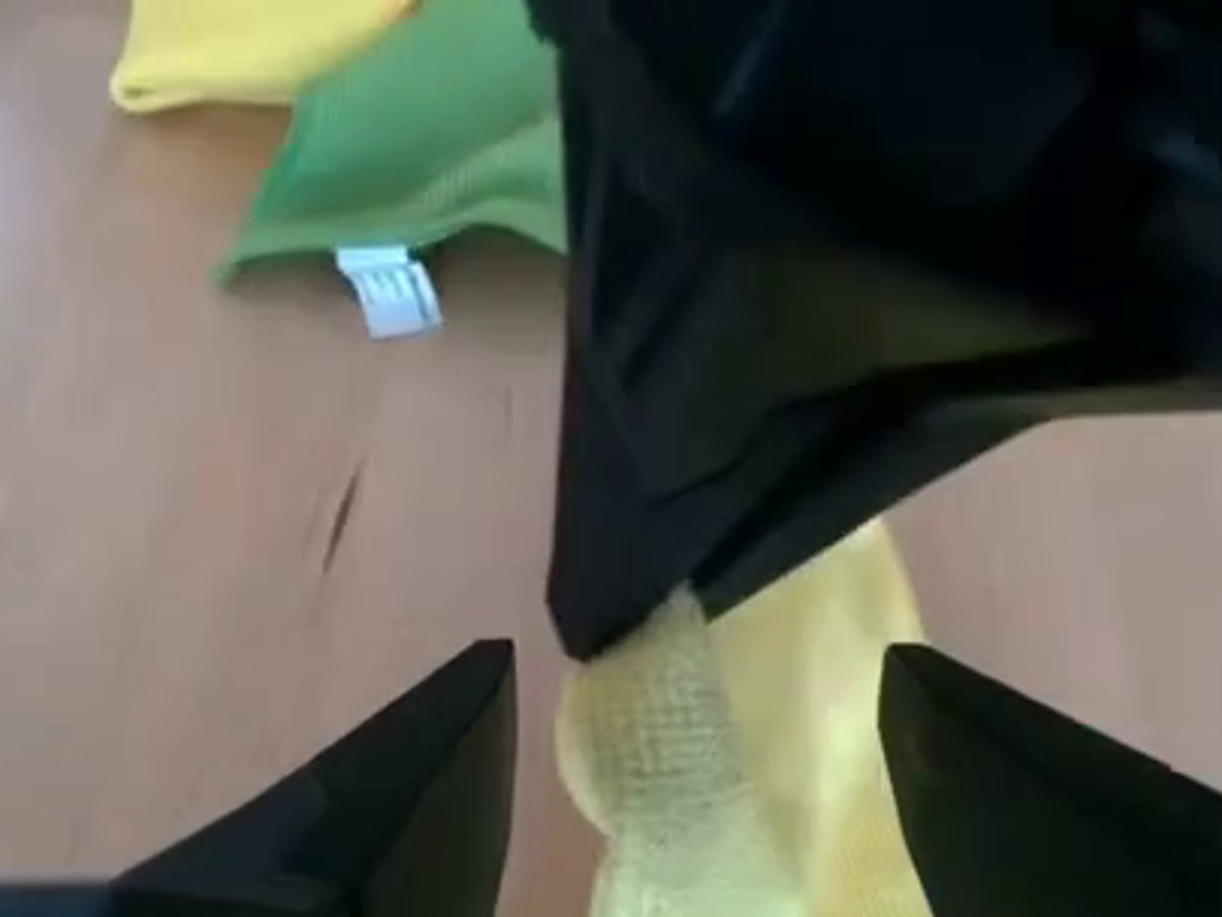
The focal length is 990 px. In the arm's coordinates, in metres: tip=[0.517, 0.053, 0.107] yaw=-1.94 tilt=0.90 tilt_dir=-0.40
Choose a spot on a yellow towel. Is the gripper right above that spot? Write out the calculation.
Yellow towel: pixel (716, 900)
Where the gripper would land: (671, 741)
Gap right in the picture ≈ 0.007 m
Gap up in the picture ≈ -0.015 m
Picture right, in the arm's axes = (cos(yaw), sin(yaw)) = (cos(-1.94), sin(-1.94)) = (-0.361, -0.933)
Picture up, in the arm's axes = (-sin(yaw), cos(yaw)) = (0.933, -0.361)
Move = gap right * picture right + gap up * picture up = 0.007 * (-0.361, -0.933) + (-0.015) * (0.933, -0.361) = (-0.017, -0.001) m
New position = tip + move = (0.517, 0.053) + (-0.017, -0.001) = (0.500, 0.052) m
Distance to move = sqrt((-0.017)^2 + (-0.001)^2) = 0.017 m
Lined up (within 0.02 m)? 0.017 < 0.02, so yes
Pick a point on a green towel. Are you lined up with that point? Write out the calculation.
Green towel: pixel (420, 155)
Where the gripper would land: (671, 741)
Gap right in the picture ≈ -0.055 m
Gap up in the picture ≈ 0.191 m
Picture right, in the arm's axes = (cos(yaw), sin(yaw)) = (cos(-1.94), sin(-1.94)) = (-0.361, -0.933)
Picture up, in the arm's axes = (-sin(yaw), cos(yaw)) = (0.933, -0.361)
Move = gap right * picture right + gap up * picture up = -0.055 * (-0.361, -0.933) + 0.191 * (0.933, -0.361) = (0.198, -0.018) m
New position = tip + move = (0.517, 0.053) + (0.198, -0.018) = (0.715, 0.035) m
Distance to move = sqrt(0.198^2 + (-0.018)^2) = 0.199 m
Lined up (within 0.02 m)? 0.199 >= 0.02, so no
